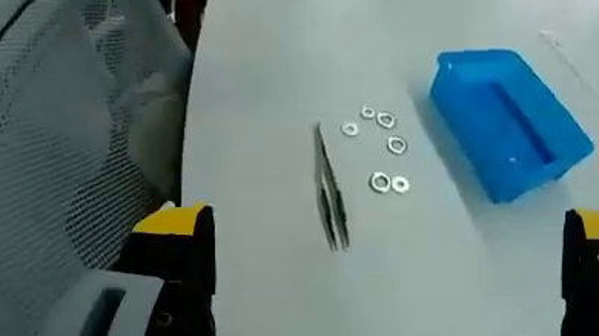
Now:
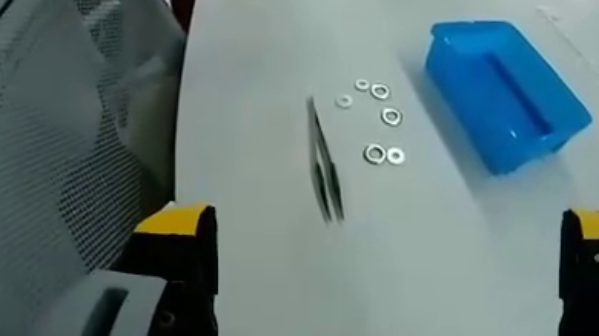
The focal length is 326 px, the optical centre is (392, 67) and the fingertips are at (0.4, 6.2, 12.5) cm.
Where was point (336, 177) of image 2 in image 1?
[342, 204]
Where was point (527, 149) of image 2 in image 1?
[529, 177]
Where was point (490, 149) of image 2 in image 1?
[493, 177]
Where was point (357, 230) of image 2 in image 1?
[361, 256]
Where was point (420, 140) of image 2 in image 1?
[424, 168]
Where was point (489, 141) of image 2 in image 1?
[492, 170]
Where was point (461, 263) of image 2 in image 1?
[462, 289]
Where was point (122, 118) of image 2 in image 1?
[125, 136]
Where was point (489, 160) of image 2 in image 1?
[491, 188]
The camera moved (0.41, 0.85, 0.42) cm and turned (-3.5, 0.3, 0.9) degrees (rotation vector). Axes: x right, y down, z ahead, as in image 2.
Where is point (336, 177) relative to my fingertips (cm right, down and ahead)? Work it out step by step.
Match in image 1: (342, 204)
Lens distortion: small
Corrected for the turn = (342, 204) rotated by (3.5, -0.3, -0.9) degrees = (343, 182)
Disparity in x = 343 - 336 = 7 px, too small to triangulate
Depth ≈ 24.9 cm
Right of the camera ≈ -4.5 cm
Down from the camera ≈ 8.9 cm
From the fingertips = (right, down, depth) - fingertips = (-4.5, 8.9, 24.9) - (0.4, 6.2, 12.5) = (-4.9, 2.7, 12.4) cm
Would the fingertips close on that exact spot? no
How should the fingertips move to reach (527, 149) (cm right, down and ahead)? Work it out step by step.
Match in image 1: (529, 177)
Lens distortion: too large to triangulate
Depth ≈ 24.6 cm
Right of the camera ≈ 11.1 cm
Down from the camera ≈ 6.8 cm
From the fingertips = (right, down, depth) - fingertips = (11.1, 6.8, 24.6) - (0.4, 6.2, 12.5) = (10.7, 0.6, 12.1) cm
Would the fingertips close on that exact spot? no
